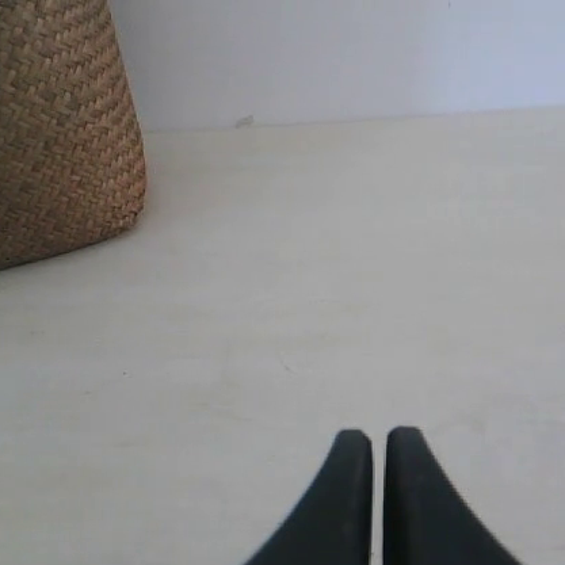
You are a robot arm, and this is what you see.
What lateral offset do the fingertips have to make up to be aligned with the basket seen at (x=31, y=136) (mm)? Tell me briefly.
Close to 225 millimetres left.
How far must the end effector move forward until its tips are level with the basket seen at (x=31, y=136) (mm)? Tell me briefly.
I'd say 353 millimetres.
